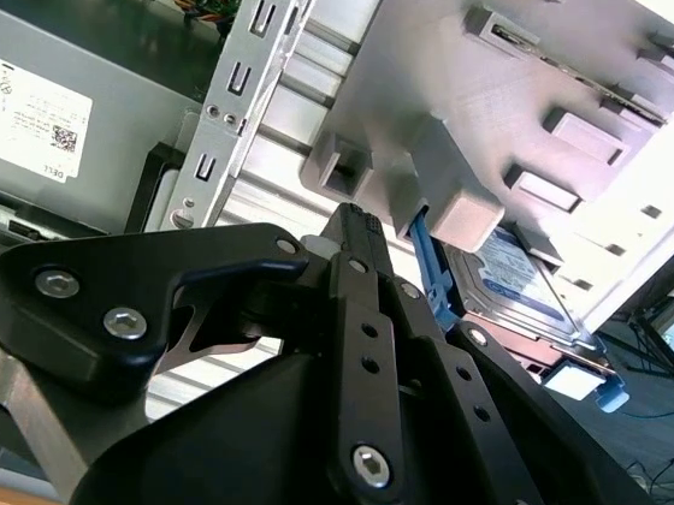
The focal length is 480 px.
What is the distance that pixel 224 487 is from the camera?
0.194ft

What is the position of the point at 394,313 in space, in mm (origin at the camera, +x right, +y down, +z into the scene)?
(14, 15, 118)

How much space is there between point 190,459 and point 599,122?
37.0 cm

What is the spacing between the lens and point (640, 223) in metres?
0.395

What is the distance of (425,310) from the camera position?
12.2cm

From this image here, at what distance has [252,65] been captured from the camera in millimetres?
168

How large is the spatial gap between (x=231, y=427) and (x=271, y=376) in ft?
0.049

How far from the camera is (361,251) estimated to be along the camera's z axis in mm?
136

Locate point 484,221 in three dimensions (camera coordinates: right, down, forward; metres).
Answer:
(0.070, -0.015, 0.231)

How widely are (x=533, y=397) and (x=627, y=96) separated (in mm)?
292

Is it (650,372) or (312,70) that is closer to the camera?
(312,70)

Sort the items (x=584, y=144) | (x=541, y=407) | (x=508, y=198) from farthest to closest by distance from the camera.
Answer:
(x=508, y=198), (x=584, y=144), (x=541, y=407)

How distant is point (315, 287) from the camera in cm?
11.4

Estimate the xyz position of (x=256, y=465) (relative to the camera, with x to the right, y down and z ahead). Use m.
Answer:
(-0.011, 0.029, 0.064)

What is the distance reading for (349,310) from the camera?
97mm

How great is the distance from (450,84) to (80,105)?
0.784 feet

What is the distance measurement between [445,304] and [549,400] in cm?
14.5

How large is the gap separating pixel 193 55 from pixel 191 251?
180 mm

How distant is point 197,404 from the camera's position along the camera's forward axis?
0.231 feet

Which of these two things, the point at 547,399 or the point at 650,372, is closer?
the point at 547,399

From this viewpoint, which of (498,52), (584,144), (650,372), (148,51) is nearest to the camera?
(148,51)

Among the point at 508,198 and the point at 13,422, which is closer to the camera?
the point at 13,422

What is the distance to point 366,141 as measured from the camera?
35.4cm
